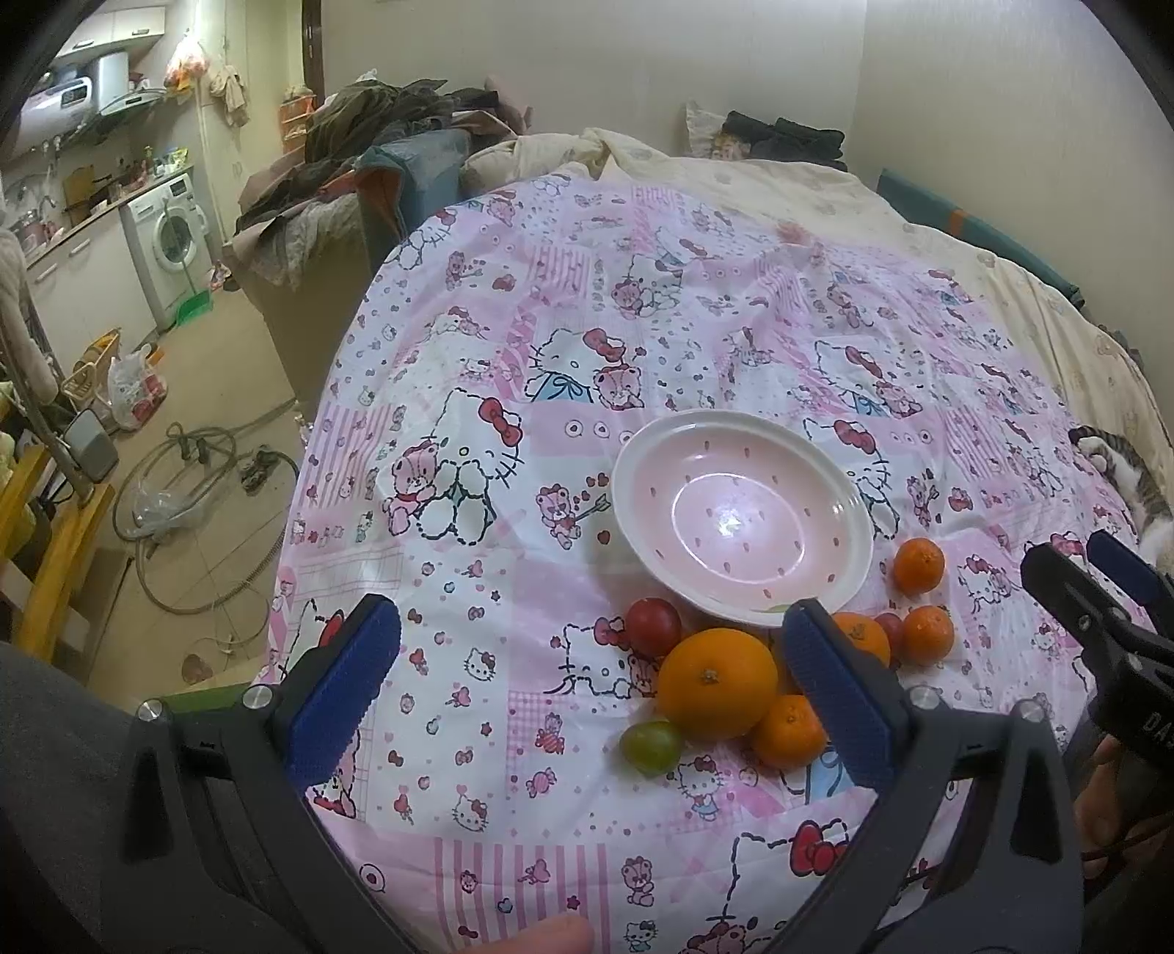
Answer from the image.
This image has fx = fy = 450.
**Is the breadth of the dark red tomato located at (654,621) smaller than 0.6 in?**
no

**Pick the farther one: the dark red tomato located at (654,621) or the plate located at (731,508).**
the plate

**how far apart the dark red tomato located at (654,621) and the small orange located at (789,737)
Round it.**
0.10 m

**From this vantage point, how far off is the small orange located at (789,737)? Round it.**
0.19 m

